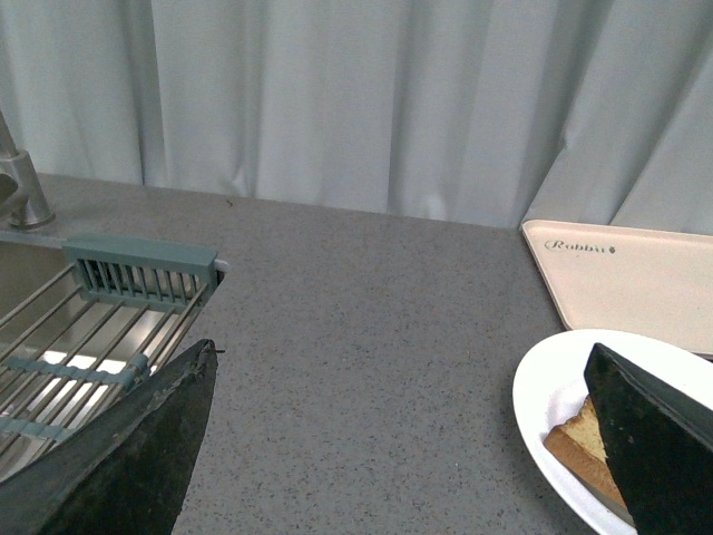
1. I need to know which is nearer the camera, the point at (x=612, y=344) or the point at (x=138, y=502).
the point at (x=138, y=502)
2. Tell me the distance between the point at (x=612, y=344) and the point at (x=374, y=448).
25.8 centimeters
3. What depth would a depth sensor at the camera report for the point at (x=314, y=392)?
38.6 centimeters
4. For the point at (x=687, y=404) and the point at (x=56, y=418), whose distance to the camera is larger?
the point at (x=56, y=418)
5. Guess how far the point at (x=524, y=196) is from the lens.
65.6 centimeters
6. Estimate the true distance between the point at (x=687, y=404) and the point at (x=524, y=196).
62.5 centimeters
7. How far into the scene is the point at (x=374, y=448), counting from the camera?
34.3 centimeters
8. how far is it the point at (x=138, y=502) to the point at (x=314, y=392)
32.2 centimeters
